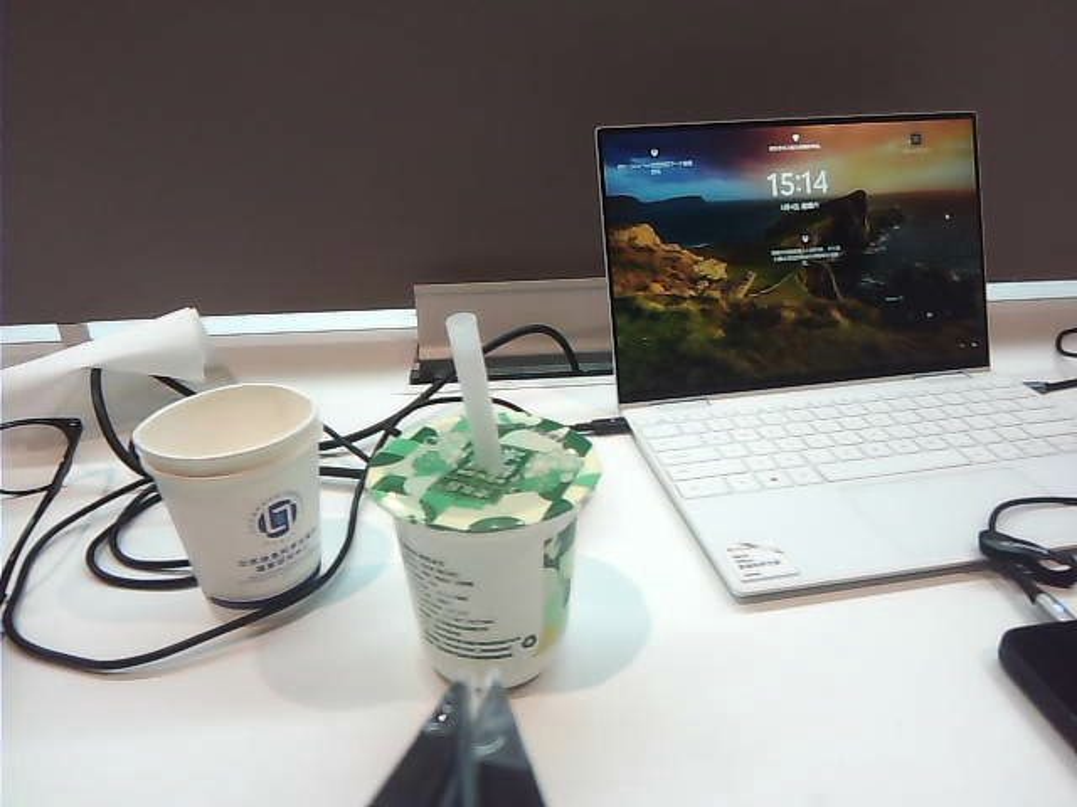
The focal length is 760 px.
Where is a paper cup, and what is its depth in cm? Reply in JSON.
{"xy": [229, 454], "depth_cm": 31.1}
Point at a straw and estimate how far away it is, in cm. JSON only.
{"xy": [461, 327], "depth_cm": 26.4}
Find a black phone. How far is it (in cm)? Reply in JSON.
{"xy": [1037, 654], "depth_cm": 31.4}
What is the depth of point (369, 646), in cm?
34.4
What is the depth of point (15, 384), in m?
0.50
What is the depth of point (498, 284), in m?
0.67
